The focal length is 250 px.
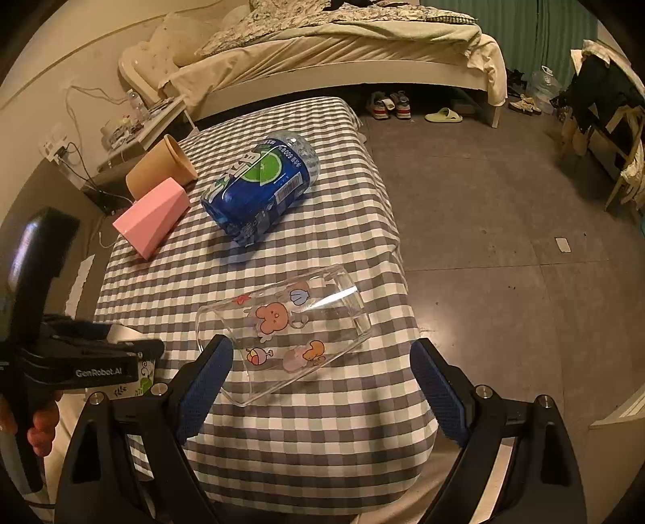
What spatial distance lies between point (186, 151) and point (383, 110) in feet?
3.93

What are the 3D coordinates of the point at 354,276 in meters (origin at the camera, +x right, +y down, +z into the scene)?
(0.026, 0.005, 0.201)

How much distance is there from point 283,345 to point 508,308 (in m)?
0.80

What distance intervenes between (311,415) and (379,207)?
19.4 centimetres

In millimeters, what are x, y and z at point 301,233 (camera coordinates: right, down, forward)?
(-20, -36, 235)

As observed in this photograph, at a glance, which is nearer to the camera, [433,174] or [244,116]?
[244,116]

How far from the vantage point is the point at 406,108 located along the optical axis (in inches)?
44.73

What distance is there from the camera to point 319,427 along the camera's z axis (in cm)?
15.0

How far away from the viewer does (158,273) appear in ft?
0.81

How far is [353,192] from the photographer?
0.813ft

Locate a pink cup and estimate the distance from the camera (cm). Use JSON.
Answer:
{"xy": [155, 215], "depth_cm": 24.1}

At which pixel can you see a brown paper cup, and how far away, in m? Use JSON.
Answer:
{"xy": [161, 165], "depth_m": 0.259}

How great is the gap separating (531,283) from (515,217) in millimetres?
299

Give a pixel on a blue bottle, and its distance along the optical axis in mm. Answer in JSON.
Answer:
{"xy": [258, 185], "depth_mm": 199}

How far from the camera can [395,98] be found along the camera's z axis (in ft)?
3.70

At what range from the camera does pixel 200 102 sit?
1.05m

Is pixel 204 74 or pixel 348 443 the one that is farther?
pixel 204 74

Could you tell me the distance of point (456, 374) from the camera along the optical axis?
7.7cm

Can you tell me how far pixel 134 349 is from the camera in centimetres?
14.4

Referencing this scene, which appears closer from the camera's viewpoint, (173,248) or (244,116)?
(173,248)

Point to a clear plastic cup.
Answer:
[290,330]
